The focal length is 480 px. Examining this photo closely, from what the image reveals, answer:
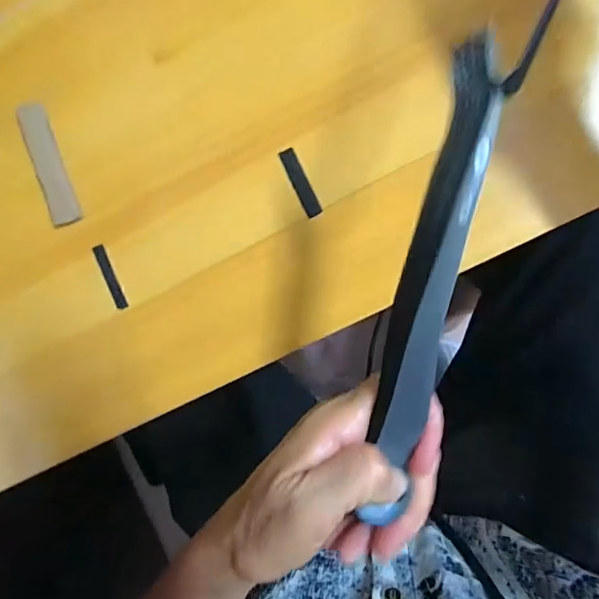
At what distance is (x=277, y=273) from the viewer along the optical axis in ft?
1.051

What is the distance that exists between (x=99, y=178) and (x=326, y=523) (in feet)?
0.889

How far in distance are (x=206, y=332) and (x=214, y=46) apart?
190 millimetres

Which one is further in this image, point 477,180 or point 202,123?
point 202,123

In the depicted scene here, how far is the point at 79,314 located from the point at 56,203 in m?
0.080

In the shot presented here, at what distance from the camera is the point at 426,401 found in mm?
202

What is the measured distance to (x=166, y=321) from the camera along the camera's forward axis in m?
0.333

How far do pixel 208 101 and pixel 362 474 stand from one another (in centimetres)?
25.8

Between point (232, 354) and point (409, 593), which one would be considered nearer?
point (409, 593)

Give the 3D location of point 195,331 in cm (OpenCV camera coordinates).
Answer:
(-7.1, 2.2, 32.9)

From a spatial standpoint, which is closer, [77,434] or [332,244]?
[332,244]

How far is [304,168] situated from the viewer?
31.3 centimetres

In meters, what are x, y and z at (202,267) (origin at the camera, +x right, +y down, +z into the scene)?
(-0.066, -0.022, 0.329)

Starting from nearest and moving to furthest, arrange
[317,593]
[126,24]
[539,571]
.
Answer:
[539,571] → [317,593] → [126,24]

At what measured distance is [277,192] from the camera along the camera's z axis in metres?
0.317

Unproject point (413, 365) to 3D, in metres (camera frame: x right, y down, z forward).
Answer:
(0.046, 0.026, 0.193)

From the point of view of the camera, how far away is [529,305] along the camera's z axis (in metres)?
0.422

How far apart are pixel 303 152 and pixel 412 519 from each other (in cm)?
22.2

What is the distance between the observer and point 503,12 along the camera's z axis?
284mm

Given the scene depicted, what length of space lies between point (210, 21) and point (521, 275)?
0.317m

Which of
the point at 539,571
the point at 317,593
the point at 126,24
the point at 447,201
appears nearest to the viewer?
the point at 447,201

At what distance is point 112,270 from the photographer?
33.5 cm

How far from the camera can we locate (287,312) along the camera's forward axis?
0.321 metres
